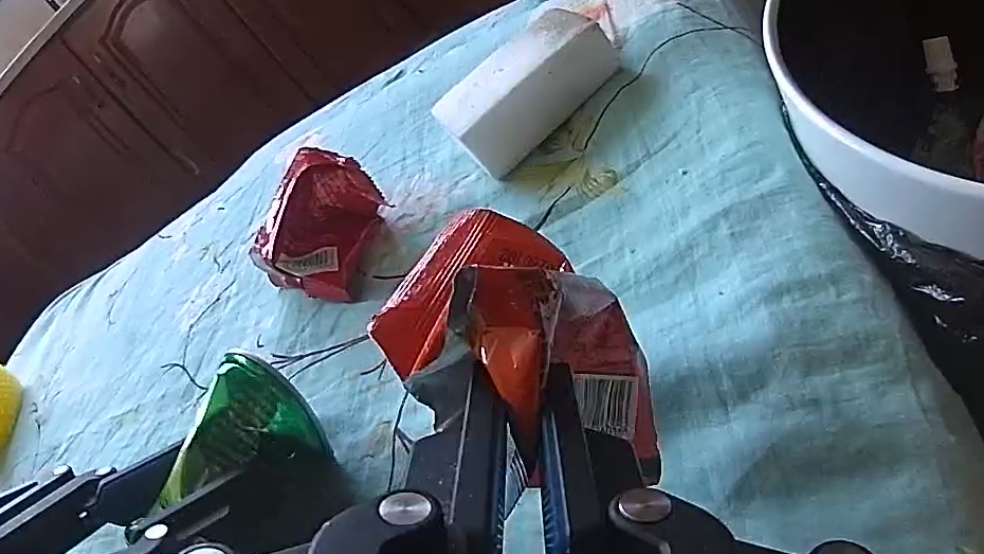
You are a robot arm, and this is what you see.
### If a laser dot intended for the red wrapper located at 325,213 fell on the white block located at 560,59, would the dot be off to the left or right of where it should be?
Right

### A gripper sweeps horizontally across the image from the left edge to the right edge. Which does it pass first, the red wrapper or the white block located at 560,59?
The red wrapper

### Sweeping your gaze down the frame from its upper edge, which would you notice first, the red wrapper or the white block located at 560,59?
The white block

